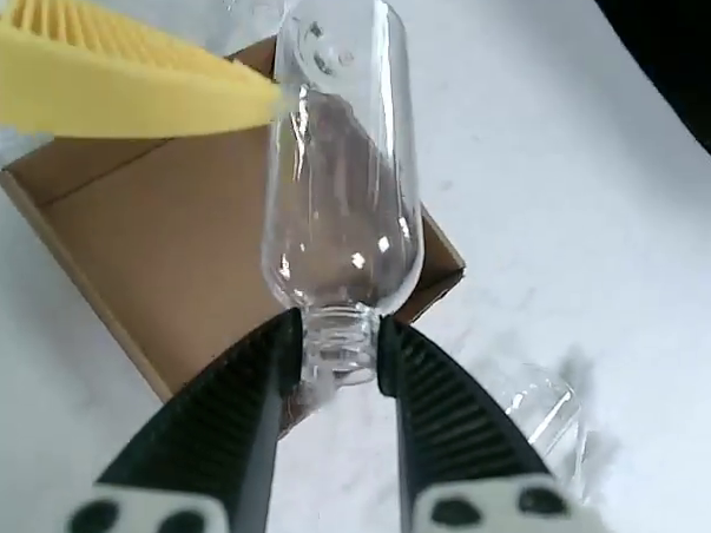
Pixel (184, 330) is at a depth of 278 millimeters.
As the crow flies, pixel (526, 416) to pixel (548, 199) is 152 millimeters.
The estimated depth of pixel (130, 406) from the camera is 260 millimeters.
The distance from the camera to pixel (291, 94) comes out to 150 millimeters.
The picture puts pixel (522, 314) at a depth of 341 millimeters.
Pixel (130, 406) and pixel (699, 505) sit about 354 millimeters from each other.
Pixel (699, 505) sits 339 millimeters from the camera.
Between pixel (548, 199) and pixel (526, 416), the more distant from the lens is pixel (548, 199).
